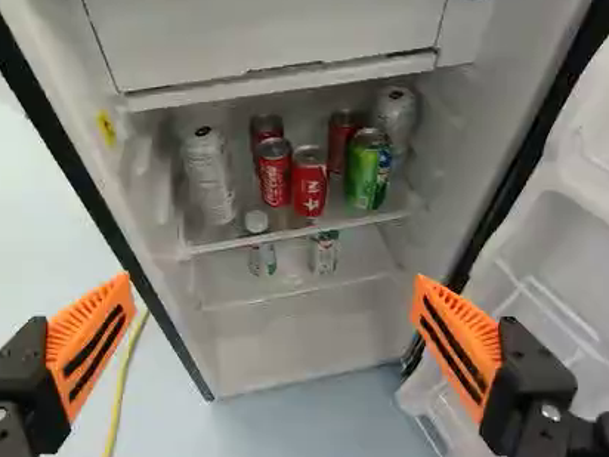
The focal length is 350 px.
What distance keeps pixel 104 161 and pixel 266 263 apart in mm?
411

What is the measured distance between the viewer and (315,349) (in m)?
0.81

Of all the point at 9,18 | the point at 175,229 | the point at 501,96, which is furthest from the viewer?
the point at 175,229

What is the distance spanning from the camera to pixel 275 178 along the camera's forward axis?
1.742 ft

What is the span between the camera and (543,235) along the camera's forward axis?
1.121ft

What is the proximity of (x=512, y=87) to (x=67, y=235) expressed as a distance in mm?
1180

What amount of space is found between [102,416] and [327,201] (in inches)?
25.38

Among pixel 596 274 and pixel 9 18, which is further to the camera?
pixel 596 274

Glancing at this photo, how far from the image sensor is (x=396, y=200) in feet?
1.94

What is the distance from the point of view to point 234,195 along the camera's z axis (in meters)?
0.53

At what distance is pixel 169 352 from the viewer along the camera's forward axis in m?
0.81

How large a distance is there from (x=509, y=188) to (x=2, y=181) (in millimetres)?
1594

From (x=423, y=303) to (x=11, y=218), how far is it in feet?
4.54

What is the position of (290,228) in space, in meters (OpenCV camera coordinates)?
(-0.025, 0.000, 0.602)

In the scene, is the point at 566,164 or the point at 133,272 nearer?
the point at 566,164

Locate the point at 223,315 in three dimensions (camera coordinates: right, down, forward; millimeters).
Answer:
(-192, 206, 838)

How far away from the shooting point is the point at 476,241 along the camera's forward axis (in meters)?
0.49

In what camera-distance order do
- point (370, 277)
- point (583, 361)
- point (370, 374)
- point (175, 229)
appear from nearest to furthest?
point (583, 361), point (175, 229), point (370, 277), point (370, 374)

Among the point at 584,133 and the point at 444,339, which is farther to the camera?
the point at 584,133

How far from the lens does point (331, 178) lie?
0.61 m

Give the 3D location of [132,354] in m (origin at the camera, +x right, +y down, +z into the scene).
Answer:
(-0.402, 0.293, 0.808)

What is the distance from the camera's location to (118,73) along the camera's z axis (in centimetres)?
30.9

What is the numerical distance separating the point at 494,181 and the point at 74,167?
0.44 meters
